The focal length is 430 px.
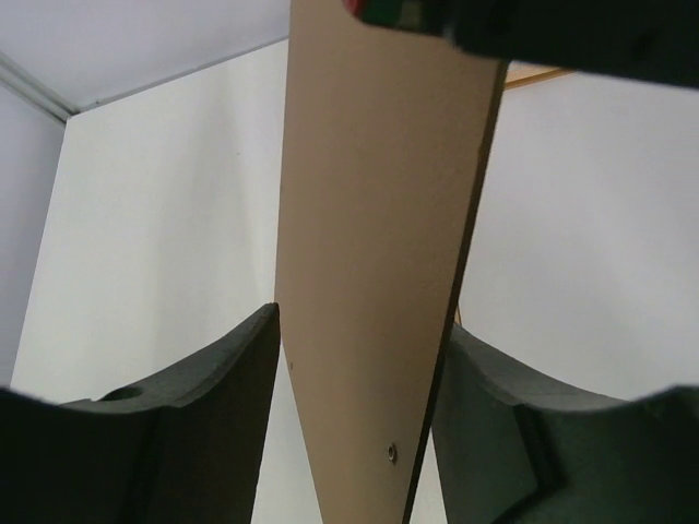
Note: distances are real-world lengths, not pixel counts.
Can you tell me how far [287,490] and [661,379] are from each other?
1.116 ft

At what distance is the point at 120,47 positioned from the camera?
625mm

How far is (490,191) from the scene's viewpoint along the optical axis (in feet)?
1.43

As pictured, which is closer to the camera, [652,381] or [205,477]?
[205,477]

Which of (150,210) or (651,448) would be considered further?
(150,210)

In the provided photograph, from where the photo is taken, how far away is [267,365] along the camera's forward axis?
0.13m

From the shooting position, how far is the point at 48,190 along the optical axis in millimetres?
678

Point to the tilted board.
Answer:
(382,218)

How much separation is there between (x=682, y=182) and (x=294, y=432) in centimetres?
43.0

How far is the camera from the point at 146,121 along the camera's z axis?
25.50 inches

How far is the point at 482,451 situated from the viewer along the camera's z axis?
7.9cm

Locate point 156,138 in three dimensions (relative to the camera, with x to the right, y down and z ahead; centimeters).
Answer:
(-29.1, -18.9, 62.8)

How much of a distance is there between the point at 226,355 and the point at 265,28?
644 mm

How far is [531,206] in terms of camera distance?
418mm

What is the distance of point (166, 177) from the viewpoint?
0.59 metres

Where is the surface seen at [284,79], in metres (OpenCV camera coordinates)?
(-0.094, -0.256, 0.583)

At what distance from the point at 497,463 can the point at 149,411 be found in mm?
55

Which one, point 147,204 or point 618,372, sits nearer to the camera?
point 618,372
